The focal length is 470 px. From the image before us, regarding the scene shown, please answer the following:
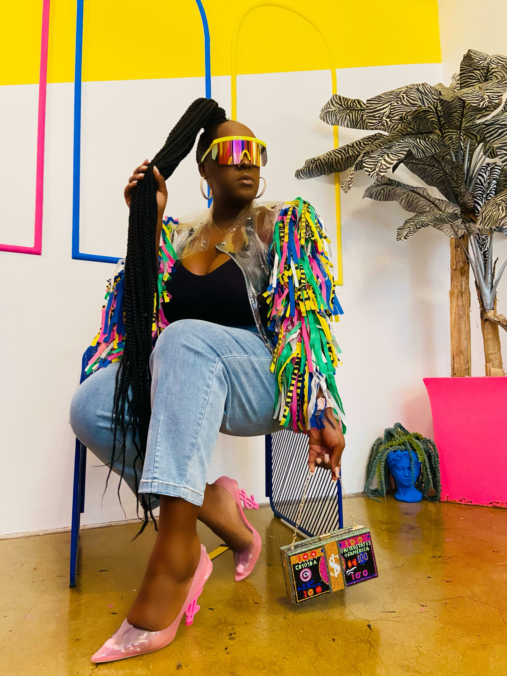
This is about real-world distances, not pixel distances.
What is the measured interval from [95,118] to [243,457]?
142cm

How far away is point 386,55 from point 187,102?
1.06m

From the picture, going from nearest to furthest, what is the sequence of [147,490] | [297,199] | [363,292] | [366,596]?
[147,490], [366,596], [297,199], [363,292]

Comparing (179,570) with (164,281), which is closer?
(179,570)

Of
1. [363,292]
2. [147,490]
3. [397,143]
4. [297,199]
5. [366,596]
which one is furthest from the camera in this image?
[363,292]

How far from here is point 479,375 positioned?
2207 mm

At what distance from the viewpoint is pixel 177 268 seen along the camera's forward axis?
4.13ft

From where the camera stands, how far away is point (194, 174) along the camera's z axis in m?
1.91

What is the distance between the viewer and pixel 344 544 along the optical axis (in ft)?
3.22

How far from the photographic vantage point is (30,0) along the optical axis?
5.60 ft

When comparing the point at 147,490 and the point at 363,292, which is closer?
the point at 147,490

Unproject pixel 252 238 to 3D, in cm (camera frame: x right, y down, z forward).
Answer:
(0, -26, 125)

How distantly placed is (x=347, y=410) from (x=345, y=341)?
0.30 metres

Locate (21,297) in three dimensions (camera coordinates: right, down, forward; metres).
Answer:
(-0.80, -0.14, 1.61)

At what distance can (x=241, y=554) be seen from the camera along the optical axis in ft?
3.88

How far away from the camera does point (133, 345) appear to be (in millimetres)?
1101

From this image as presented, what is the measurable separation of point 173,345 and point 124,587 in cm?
62

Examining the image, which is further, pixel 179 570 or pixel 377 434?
pixel 377 434

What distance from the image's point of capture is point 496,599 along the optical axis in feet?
3.26

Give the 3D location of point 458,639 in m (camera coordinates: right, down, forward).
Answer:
(0.36, 0.54, 0.83)

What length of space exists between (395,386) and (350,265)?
0.59m

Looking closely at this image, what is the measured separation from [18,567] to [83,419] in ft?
1.77

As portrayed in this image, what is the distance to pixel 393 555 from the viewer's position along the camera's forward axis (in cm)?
127
